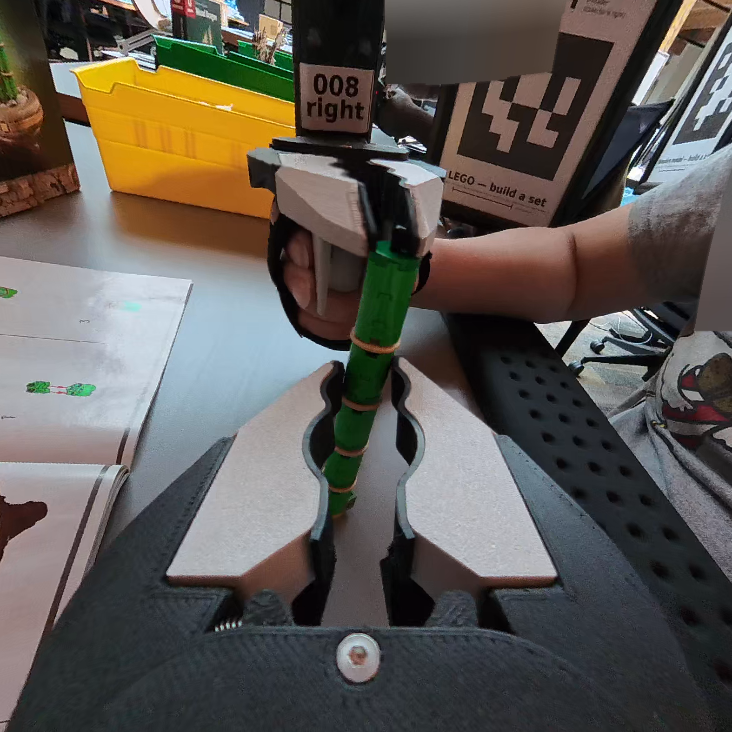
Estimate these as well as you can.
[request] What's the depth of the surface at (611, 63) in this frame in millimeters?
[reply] 492
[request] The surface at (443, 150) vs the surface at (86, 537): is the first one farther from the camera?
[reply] yes
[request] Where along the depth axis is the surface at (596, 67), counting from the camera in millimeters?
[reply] 500
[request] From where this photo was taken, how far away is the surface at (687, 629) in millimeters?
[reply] 158
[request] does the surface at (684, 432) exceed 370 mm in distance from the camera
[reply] no
